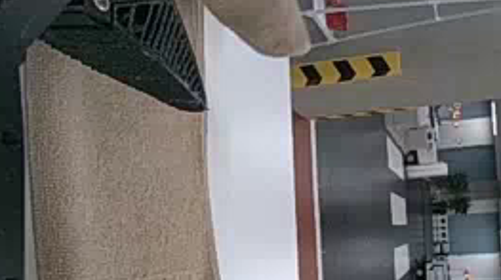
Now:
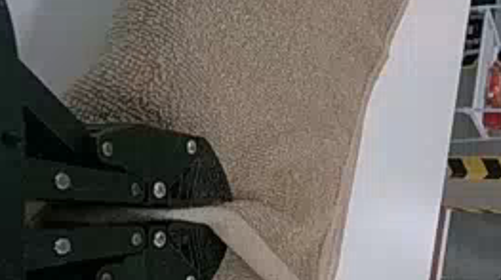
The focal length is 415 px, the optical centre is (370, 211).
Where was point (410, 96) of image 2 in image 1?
out of view
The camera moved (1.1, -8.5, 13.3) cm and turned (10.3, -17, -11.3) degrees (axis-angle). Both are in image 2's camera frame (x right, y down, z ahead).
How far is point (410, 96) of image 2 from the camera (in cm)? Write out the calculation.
Same point in image 1: out of view, so can't triangulate
Depth ≈ 41.2 cm
